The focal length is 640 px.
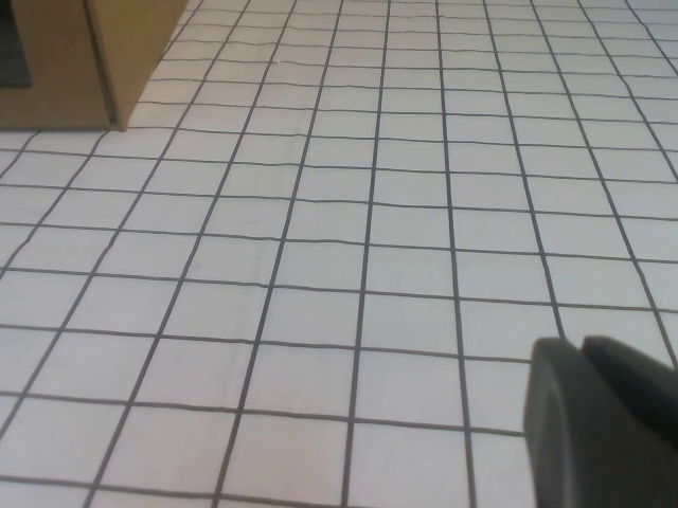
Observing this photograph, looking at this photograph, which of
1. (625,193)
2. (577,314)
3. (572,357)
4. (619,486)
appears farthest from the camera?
(625,193)

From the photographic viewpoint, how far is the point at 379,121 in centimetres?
46.3

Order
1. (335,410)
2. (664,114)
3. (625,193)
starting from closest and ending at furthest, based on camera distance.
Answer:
(335,410) < (625,193) < (664,114)

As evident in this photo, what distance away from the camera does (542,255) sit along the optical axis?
34.7 cm

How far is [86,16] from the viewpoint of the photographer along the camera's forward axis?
1.300ft

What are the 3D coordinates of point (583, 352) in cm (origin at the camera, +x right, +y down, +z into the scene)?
(4.2, 1.5, 10.6)

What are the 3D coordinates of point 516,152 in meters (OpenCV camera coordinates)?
(0.124, -0.072, 0.428)

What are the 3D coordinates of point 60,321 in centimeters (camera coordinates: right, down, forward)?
(-13.1, 2.9, 31.4)

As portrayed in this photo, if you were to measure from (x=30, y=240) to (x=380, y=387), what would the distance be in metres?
0.218

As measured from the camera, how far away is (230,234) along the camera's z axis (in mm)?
364

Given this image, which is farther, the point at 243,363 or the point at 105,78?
the point at 105,78

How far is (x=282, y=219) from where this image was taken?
0.375 m

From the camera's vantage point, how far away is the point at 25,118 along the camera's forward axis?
0.444 m

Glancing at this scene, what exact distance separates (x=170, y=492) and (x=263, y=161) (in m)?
0.237

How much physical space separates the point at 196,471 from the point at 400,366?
0.098 m

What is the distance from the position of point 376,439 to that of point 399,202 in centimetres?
16.7

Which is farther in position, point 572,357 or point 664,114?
point 664,114

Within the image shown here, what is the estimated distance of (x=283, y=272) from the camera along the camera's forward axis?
0.339 m

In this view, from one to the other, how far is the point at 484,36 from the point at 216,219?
0.339 meters

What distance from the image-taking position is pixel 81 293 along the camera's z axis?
1.077ft

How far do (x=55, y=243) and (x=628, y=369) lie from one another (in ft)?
1.077

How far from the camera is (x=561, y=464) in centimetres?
9.8
